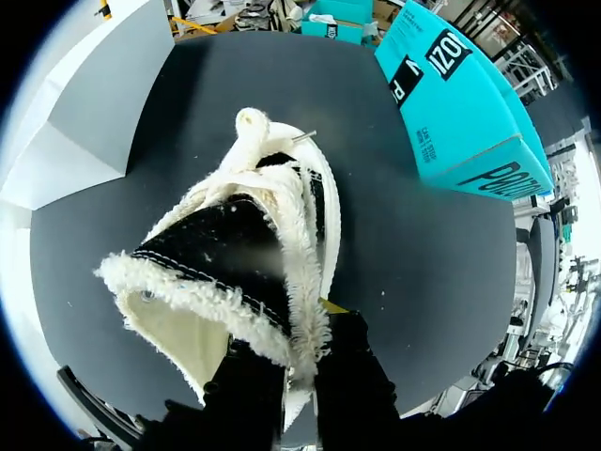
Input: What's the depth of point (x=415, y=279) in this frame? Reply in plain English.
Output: Close to 203 mm.
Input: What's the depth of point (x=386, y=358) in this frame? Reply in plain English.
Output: Close to 184 mm.
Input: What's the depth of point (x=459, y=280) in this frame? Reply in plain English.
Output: Close to 218 mm.
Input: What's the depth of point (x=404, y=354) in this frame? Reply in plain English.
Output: Close to 188 mm.
